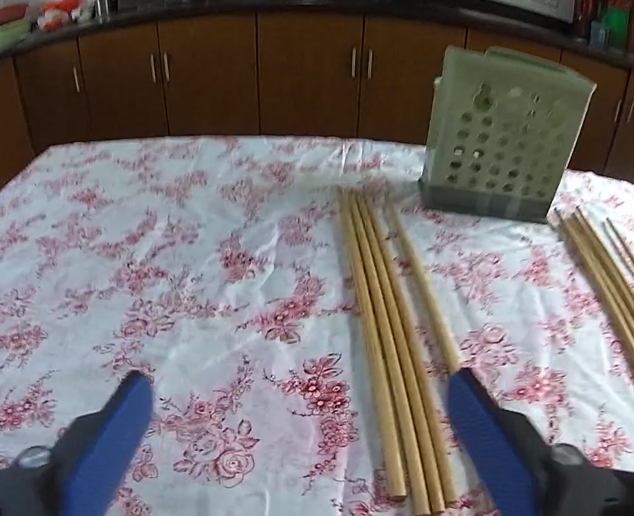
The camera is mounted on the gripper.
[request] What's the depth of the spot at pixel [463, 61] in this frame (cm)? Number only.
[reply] 25.3
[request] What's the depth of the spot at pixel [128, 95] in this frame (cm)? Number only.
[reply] 138.5
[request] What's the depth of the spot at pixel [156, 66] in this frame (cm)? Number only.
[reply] 131.7
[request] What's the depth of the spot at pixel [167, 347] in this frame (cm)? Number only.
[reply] 21.1
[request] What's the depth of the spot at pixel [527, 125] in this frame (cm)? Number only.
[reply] 28.3
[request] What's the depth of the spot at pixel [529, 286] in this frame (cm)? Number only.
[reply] 26.5
